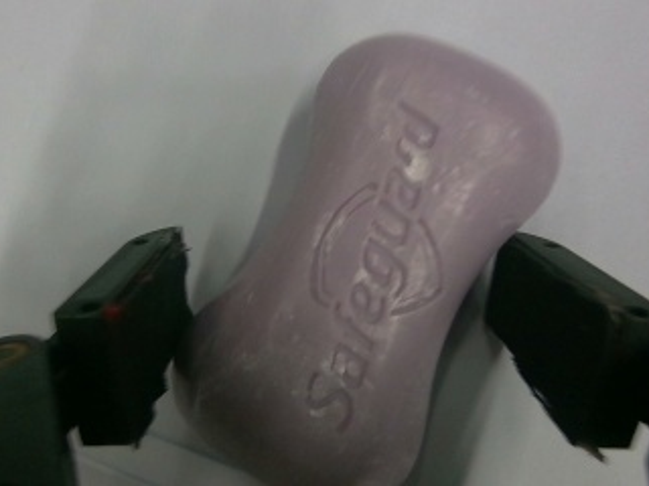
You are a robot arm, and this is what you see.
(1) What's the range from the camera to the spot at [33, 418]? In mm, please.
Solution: 48
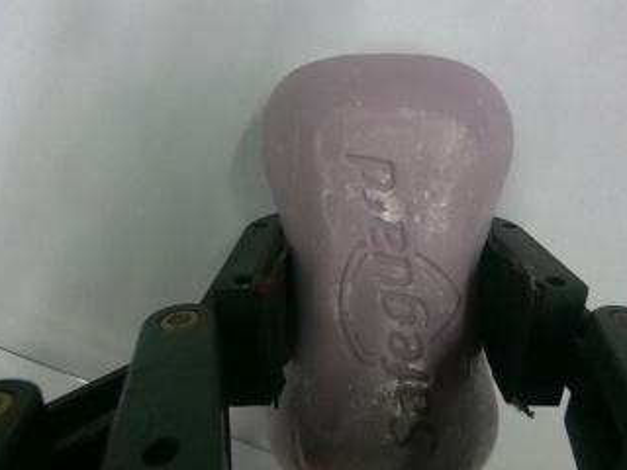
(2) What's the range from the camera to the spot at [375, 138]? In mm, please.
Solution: 70
